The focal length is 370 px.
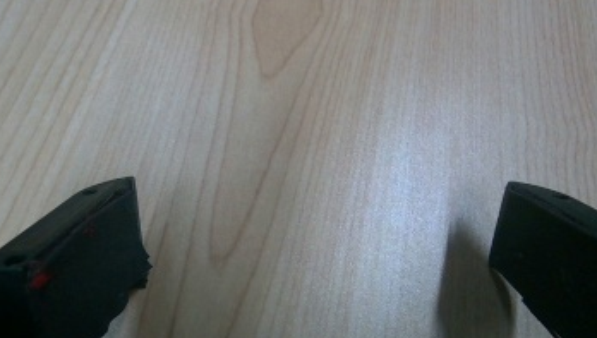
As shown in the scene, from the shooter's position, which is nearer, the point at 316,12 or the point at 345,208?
the point at 345,208

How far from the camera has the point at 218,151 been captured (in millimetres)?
108

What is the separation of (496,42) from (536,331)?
0.092 metres

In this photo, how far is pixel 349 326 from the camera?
3.56 inches

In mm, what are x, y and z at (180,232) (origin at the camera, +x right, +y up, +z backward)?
(-31, -17, -97)

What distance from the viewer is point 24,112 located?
10.9cm

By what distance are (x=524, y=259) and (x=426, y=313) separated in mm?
26

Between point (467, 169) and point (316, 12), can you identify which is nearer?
point (467, 169)

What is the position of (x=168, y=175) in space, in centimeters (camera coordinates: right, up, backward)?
(-3.7, -0.2, -10.4)

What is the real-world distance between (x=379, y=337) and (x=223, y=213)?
50mm

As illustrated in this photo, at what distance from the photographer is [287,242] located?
9.8cm

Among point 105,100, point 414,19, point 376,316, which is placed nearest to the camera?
point 376,316

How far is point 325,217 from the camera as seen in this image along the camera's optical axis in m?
0.102

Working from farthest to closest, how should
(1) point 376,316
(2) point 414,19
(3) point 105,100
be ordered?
1. (2) point 414,19
2. (3) point 105,100
3. (1) point 376,316

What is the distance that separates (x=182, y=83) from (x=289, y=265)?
6.5 cm

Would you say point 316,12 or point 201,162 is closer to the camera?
point 201,162

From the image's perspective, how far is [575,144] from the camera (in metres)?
0.116

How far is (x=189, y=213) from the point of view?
0.326ft

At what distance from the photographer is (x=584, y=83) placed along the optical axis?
0.126m

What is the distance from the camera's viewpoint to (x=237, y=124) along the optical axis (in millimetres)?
112

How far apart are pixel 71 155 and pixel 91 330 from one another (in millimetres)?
61

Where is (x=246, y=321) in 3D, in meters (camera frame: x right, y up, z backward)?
(-0.013, -0.037, -0.089)

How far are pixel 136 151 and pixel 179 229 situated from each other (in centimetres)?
2.7
